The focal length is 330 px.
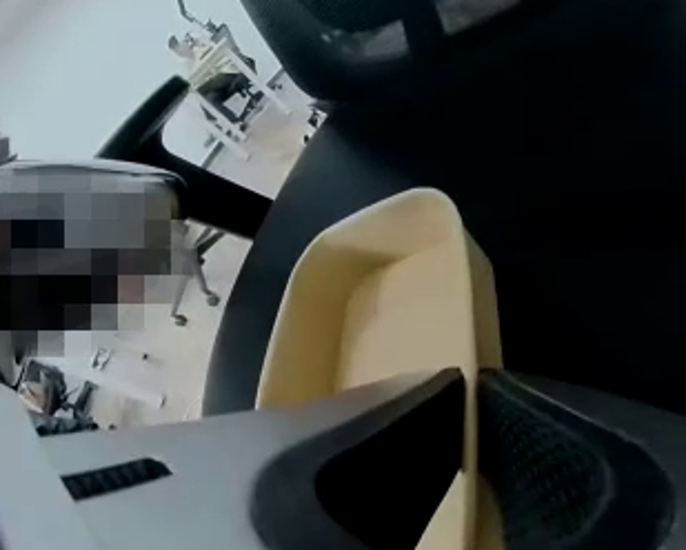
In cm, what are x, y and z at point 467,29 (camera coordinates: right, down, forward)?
(11.6, -26.5, 29.0)

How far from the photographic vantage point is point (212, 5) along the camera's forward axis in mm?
3659

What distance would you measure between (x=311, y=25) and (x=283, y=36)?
0.047 m

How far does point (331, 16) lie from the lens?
1.092ft

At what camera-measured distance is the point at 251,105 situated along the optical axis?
429.0 cm

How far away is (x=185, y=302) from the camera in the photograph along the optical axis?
2293mm

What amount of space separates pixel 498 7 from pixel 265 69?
188.89 inches

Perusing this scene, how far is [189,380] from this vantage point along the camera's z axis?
1.729 metres

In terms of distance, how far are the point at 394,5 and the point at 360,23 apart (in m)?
0.046

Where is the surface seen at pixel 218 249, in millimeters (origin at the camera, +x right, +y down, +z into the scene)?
(-796, -146, 2276)

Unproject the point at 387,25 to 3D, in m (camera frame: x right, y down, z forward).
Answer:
(0.030, -0.275, 0.320)

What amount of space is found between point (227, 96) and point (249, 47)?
2.657ft

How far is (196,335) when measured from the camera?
1.894 meters

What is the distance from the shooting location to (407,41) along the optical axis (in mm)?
327

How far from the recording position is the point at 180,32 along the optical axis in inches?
123.78

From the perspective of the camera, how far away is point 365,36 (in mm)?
341
